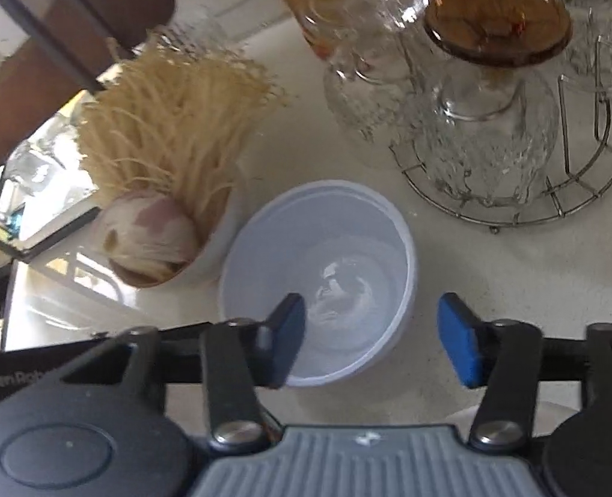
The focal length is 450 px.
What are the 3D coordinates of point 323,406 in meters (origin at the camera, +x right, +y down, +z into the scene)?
(0.008, 0.095, 0.255)

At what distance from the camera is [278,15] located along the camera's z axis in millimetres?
434

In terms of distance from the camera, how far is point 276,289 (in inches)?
11.12

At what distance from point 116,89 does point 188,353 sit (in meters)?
0.25

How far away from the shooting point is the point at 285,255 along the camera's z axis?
0.28 metres

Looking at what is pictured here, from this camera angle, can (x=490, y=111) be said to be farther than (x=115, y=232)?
No

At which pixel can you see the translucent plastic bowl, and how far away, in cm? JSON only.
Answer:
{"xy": [317, 282], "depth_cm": 29.0}

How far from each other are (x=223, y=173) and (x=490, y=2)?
0.579 feet

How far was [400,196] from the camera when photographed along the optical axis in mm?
286

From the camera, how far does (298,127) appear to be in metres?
0.36

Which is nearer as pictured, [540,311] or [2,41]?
[540,311]

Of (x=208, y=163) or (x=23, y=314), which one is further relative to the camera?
(x=23, y=314)

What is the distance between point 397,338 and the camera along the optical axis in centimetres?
21.4

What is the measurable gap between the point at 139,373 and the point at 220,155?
0.20 meters

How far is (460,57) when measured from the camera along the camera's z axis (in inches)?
5.49

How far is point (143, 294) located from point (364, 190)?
0.735 ft

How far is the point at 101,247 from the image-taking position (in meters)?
0.26

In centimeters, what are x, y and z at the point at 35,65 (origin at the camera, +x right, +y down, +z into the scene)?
(-26.1, -15.9, 33.5)
